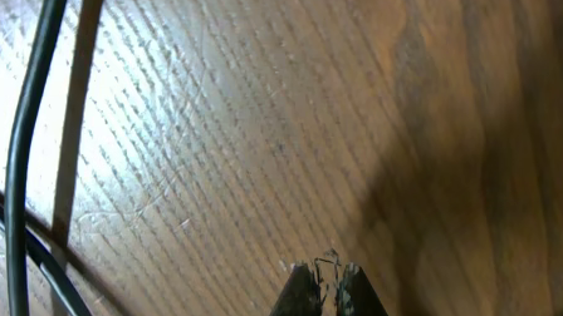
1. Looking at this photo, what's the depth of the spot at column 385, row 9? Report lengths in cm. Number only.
10.6
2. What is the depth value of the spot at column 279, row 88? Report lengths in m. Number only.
0.115
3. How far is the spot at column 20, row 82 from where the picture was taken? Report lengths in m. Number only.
0.118
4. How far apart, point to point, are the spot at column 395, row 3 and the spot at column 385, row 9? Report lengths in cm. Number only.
0.3
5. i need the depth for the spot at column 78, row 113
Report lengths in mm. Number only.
120
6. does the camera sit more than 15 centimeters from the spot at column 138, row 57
no
